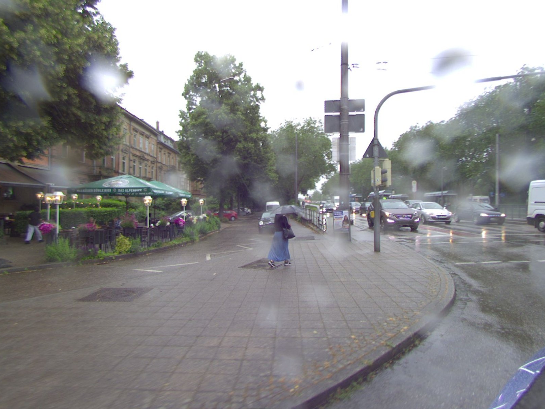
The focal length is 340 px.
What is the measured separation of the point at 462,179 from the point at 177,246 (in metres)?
79.3

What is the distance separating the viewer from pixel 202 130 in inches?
1304

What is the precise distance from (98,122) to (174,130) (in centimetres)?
2369

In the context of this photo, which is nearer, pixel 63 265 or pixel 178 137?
pixel 63 265

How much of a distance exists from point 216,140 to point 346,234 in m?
22.3

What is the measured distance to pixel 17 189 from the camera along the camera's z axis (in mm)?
23703

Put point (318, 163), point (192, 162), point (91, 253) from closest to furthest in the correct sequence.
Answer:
point (91, 253), point (192, 162), point (318, 163)

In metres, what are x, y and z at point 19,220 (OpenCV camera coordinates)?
(-11.93, 0.72, 15.49)

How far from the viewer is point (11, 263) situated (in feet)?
32.5

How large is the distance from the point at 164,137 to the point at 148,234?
4843 centimetres

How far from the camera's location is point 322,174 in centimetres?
7371

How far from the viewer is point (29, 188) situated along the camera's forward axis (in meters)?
24.9

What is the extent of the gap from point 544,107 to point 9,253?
182ft

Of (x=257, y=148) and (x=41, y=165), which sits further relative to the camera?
(x=257, y=148)

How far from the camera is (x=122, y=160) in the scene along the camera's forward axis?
135ft

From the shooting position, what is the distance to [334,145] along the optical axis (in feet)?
49.2

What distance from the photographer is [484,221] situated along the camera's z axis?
21.9 metres

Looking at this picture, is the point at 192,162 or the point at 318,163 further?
the point at 318,163

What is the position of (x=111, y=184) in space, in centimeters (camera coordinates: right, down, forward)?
(-783, -93, 1608)

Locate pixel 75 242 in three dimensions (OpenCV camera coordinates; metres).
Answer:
(-7.19, 1.34, 12.07)

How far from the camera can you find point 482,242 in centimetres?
1300

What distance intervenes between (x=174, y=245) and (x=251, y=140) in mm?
20967

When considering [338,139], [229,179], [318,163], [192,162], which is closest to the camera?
[338,139]
